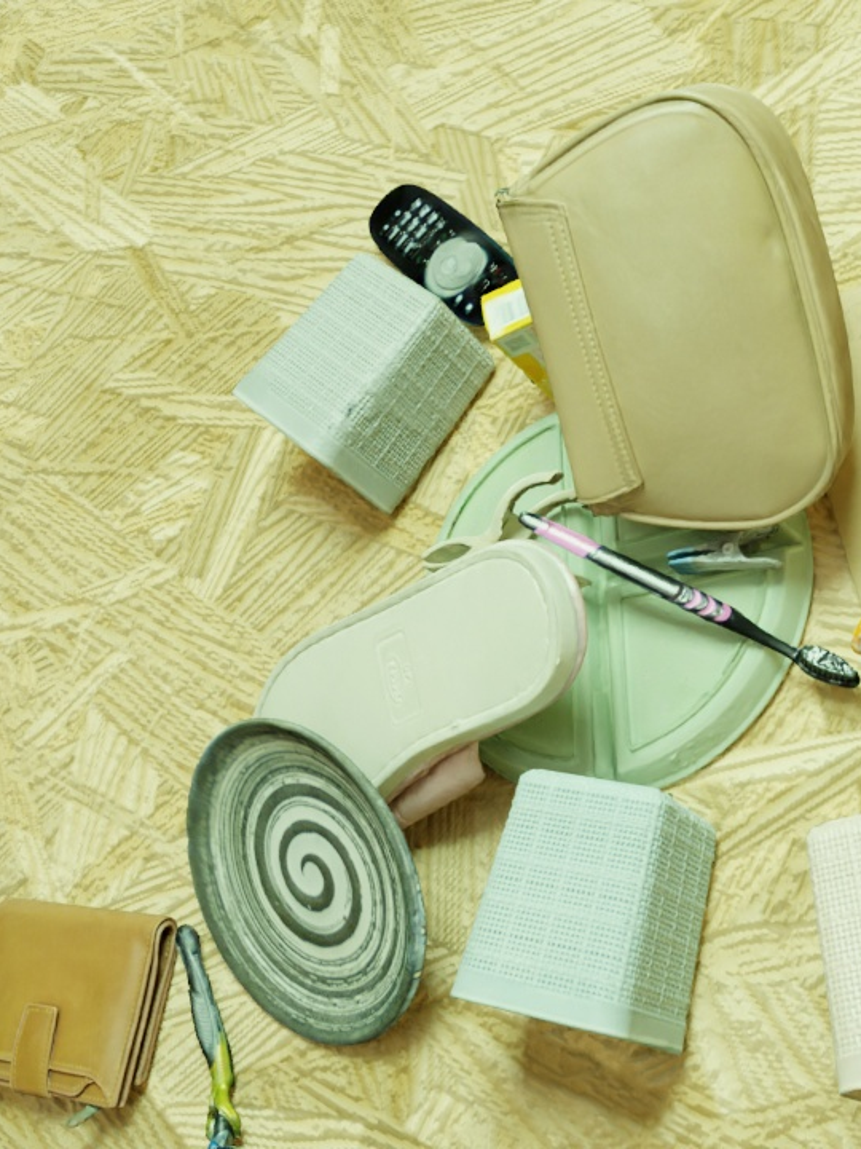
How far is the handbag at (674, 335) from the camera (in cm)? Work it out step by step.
Edges: (640, 101), (758, 529)
True size ≈ 21.2 cm
Apparent size = √((758 - 640)² + (529 - 101)²) = 444 px
Focal length ≈ 1460 px
Distance from the camera = focal length · true size / apparent size = 1460 · 21.2 / 444 = 69.7 cm
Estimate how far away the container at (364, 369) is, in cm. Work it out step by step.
Edges: (293, 322), (444, 442)
True size ≈ 11.2 cm
Apparent size = √((444 - 293)² + (442 - 322)²) = 193 px
Distance from the camera = focal length · true size / apparent size = 1460 · 11.2 / 193 = 84.7 cm
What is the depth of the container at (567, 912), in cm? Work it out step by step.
Edges: (626, 783), (565, 1025)
True size ≈ 11.8 cm
Apparent size = √((626 - 565)² + (1025 - 783)²) = 250 px
Distance from the camera = focal length · true size / apparent size = 1460 · 11.8 / 250 = 68.9 cm
